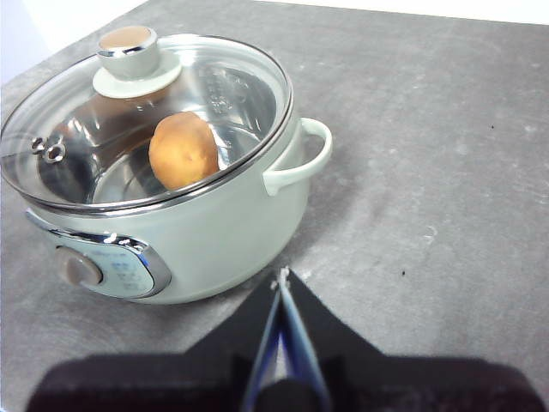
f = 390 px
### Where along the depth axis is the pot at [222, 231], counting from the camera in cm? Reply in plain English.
Looking through the camera, the pot at [222, 231] is about 28.4 centimetres away.

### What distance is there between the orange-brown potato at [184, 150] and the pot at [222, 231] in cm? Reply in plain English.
The distance separating the orange-brown potato at [184, 150] and the pot at [222, 231] is roughly 10.0 centimetres.

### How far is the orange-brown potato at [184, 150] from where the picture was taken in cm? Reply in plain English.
The orange-brown potato at [184, 150] sits 34.4 centimetres from the camera.

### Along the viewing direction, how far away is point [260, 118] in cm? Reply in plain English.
The z-distance from the camera to point [260, 118] is 39.0 centimetres.

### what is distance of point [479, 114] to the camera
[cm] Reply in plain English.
In this image, the depth of point [479, 114] is roughly 48.0 centimetres.

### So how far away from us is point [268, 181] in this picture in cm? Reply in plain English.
The estimated depth of point [268, 181] from the camera is 28.4 centimetres.

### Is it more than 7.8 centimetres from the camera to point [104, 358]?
No

